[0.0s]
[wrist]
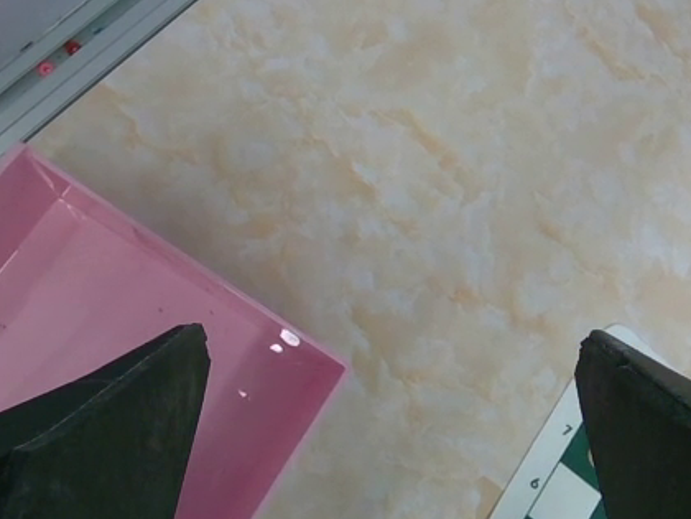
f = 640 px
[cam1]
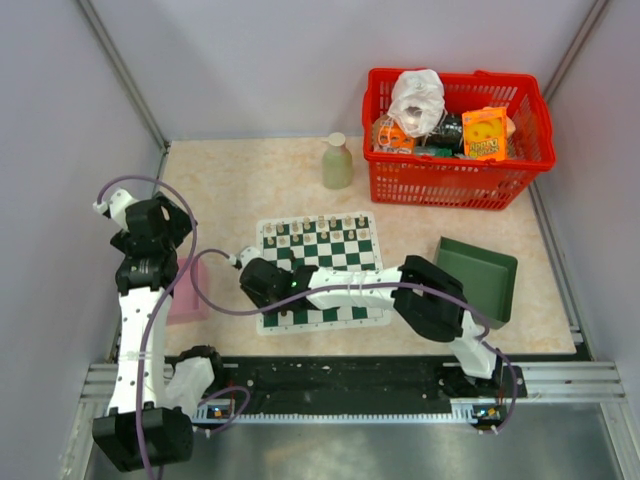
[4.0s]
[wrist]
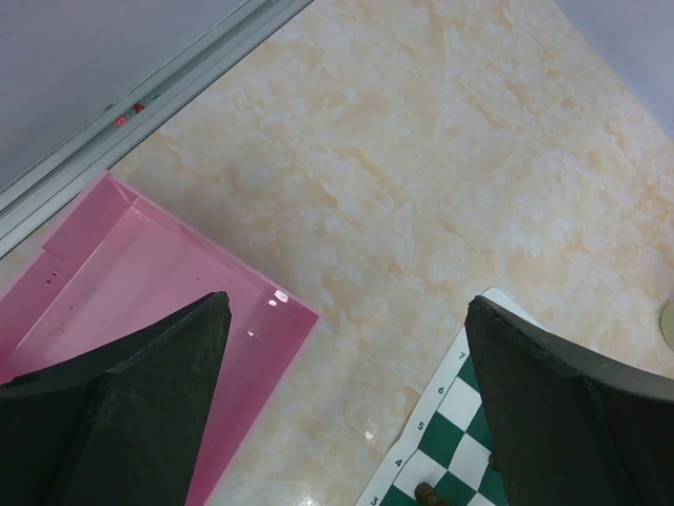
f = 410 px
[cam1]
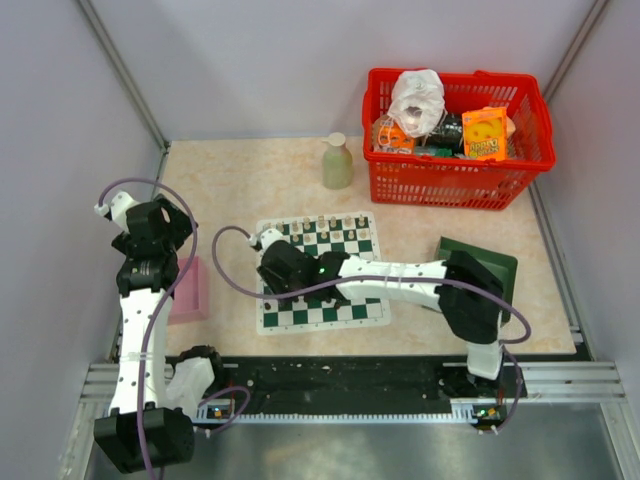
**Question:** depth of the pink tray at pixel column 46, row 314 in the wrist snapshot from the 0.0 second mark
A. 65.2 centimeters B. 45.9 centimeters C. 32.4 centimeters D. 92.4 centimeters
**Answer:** C

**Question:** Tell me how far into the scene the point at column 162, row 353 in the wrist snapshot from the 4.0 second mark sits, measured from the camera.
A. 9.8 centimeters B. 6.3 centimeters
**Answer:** A

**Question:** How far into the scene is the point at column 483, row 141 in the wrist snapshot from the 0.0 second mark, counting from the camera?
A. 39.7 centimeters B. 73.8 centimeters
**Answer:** A

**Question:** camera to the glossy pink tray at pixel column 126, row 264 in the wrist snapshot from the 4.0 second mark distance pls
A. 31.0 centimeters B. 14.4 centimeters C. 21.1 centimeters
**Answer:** A

